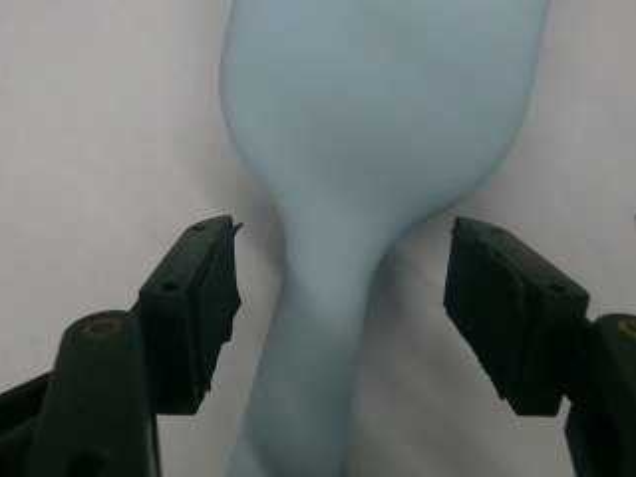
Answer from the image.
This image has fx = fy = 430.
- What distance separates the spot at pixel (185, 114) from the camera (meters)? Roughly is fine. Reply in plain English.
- The spot at pixel (185, 114) appears at a camera distance of 0.13 meters.
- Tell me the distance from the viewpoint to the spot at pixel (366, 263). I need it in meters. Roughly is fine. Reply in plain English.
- The distance between the lens and the spot at pixel (366, 263) is 0.09 meters.
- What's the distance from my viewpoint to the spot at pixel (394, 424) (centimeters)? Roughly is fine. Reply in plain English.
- Measured from the camera, the spot at pixel (394, 424) is 12 centimeters away.
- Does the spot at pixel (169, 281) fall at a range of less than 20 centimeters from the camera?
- yes
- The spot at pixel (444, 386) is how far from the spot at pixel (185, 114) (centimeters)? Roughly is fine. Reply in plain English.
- As the crow flies, the spot at pixel (185, 114) to the spot at pixel (444, 386) is 11 centimeters.
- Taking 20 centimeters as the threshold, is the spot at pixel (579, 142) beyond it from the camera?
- no
